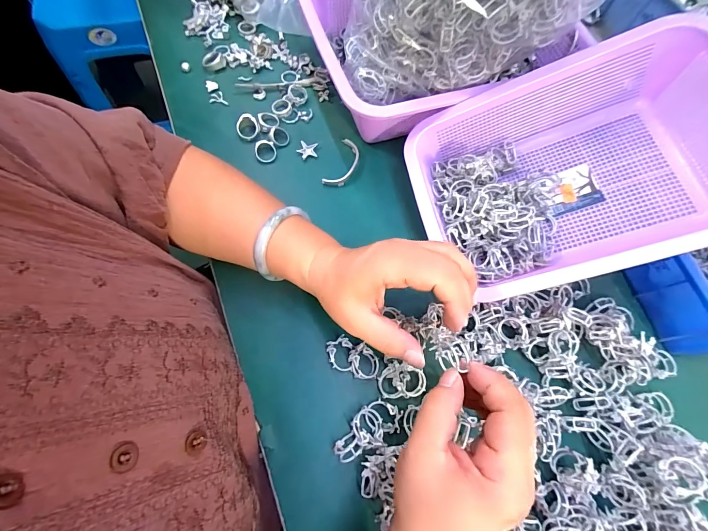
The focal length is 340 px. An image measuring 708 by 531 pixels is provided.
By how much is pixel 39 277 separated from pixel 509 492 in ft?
0.829

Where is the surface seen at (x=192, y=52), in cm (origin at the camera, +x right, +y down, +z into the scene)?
(-20.0, -26.3, 41.4)

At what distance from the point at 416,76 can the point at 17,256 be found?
34.1 cm

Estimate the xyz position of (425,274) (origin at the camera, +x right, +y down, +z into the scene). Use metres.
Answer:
(0.045, 0.006, 0.209)

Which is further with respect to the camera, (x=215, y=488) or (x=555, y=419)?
(x=555, y=419)

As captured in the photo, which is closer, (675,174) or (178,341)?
(178,341)

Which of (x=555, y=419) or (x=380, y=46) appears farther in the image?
(x=380, y=46)

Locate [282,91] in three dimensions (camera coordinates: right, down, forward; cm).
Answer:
(-8.7, -21.1, 40.8)

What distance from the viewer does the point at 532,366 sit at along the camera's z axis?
32.0 centimetres

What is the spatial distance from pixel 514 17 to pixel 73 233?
1.141 feet

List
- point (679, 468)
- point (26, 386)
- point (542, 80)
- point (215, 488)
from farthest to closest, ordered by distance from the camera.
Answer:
point (542, 80)
point (679, 468)
point (215, 488)
point (26, 386)

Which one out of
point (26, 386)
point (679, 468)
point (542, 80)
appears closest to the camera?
point (26, 386)

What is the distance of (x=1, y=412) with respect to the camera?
5.54 inches

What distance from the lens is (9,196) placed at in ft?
0.532

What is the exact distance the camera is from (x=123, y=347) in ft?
0.599

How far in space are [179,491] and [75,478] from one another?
0.052 metres

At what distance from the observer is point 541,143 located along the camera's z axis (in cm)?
36.1

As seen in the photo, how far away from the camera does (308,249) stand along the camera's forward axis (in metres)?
0.268

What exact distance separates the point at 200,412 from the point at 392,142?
0.337 meters

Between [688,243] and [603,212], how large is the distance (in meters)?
0.092

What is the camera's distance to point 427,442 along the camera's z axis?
193 millimetres

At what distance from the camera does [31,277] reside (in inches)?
6.30

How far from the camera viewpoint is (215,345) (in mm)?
245
